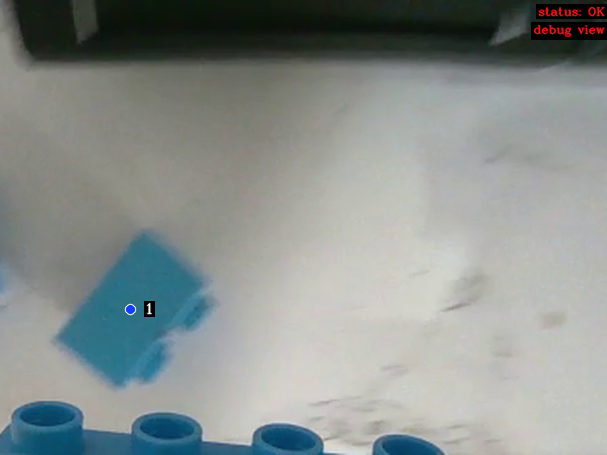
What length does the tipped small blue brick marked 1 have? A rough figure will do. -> About 0.03 m.
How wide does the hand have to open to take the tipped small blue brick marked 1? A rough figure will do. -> Around 0.02 m, I'd say.
